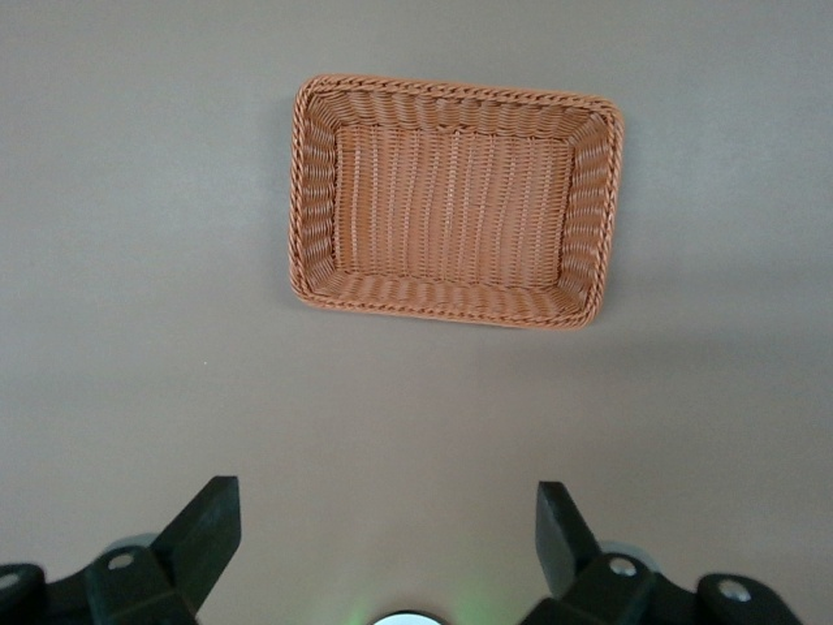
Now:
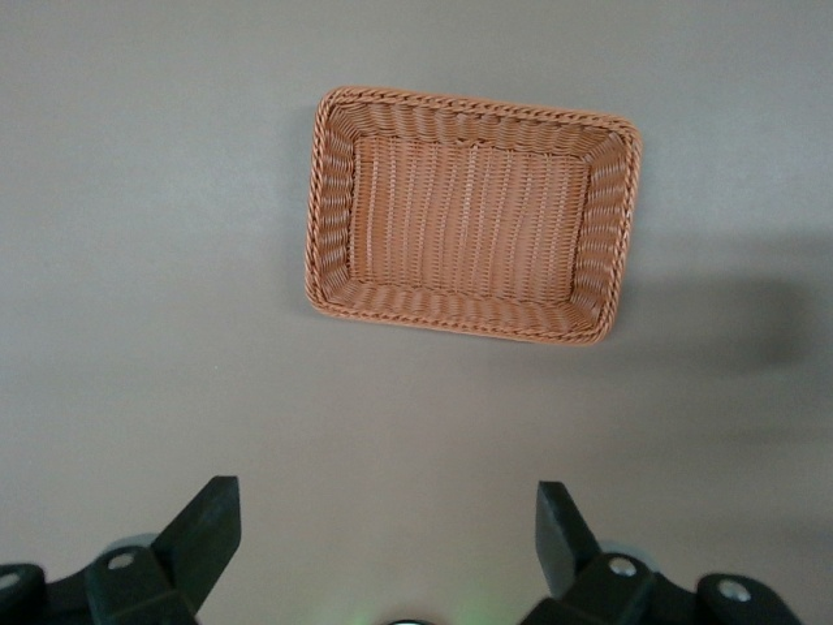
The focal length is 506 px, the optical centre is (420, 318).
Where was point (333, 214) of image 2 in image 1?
[316, 205]
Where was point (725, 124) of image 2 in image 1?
[710, 102]
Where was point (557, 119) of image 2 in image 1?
[538, 101]
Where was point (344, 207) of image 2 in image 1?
[327, 198]
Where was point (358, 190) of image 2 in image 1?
[341, 180]
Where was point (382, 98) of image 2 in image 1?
[360, 85]
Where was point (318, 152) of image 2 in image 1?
[298, 143]
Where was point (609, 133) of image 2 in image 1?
[591, 114]
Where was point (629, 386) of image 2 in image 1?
[620, 370]
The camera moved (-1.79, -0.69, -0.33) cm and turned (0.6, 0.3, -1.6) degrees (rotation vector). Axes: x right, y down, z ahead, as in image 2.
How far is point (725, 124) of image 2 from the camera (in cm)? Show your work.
Match in image 1: (710, 102)
Lens distortion: small
With the camera's turn undone = (710, 102) rotated by (-0.6, -0.3, 1.6) degrees = (711, 117)
Parallax in x = 711 - 725 = -14 px
Pixels from centre = 711 - 420 = 291 px
Depth = (focal length * move right - pixels from centre * move ahead) / parallax = (506 * (-1.79) - 291 * (-0.33)) / (-14) = (-905.74 - (-96.03)) / (-14) = -809.71 / (-14) = 57.8 cm
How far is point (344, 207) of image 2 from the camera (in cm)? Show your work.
Match in image 1: (327, 198)
Lens distortion: small
With the camera's turn undone = (327, 198) rotated by (-0.6, -0.3, 1.6) degrees = (328, 201)
Parallax in x = 328 - 344 = -16 px
Pixels from centre = 328 - 420 = -92 px
Depth = (focal length * move right - pixels from centre * move ahead) / parallax = (506 * (-1.79) - (-92) * (-0.33)) / (-16) = (-905.74 - 30.36) / (-16) = -936.1 / (-16) = 58.5 cm
